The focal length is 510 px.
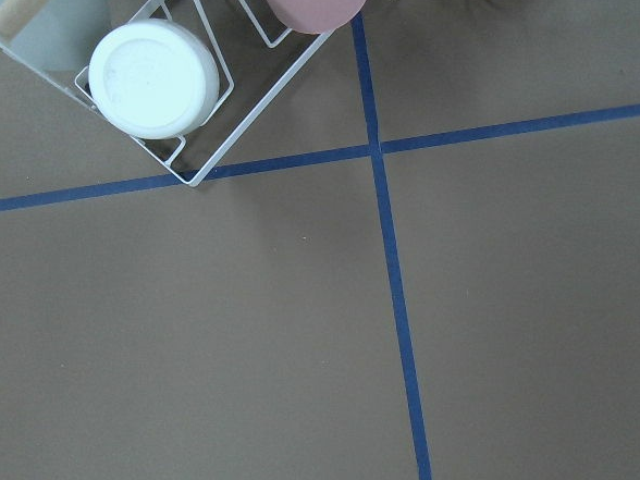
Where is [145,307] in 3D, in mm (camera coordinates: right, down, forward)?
(-142, 55, 415)

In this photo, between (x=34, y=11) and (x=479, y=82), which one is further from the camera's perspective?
(x=479, y=82)

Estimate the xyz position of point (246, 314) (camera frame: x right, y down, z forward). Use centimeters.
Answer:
(-5.9, 6.0, 41.0)

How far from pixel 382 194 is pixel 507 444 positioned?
0.219m

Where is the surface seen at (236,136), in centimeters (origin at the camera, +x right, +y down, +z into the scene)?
(-6.8, -8.5, 41.5)

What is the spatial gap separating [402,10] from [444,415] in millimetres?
329

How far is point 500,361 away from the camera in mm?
395

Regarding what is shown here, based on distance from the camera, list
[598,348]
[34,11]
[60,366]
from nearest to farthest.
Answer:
[34,11], [598,348], [60,366]

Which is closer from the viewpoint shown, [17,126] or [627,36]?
[627,36]

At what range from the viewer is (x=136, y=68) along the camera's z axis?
0.256m

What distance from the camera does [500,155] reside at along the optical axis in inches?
15.91

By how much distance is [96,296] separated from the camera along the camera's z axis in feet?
1.372

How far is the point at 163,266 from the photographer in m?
0.416

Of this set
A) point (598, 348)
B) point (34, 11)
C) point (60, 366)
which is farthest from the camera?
point (60, 366)

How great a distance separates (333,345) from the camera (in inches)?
15.92

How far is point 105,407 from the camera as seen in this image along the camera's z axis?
41.3cm

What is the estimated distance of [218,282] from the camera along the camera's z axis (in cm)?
41.3

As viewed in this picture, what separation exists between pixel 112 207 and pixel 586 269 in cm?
38.5

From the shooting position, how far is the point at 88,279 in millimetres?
419

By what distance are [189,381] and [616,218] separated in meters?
0.364

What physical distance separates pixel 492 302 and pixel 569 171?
0.121 metres

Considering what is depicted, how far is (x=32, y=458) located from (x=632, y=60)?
1.915 ft
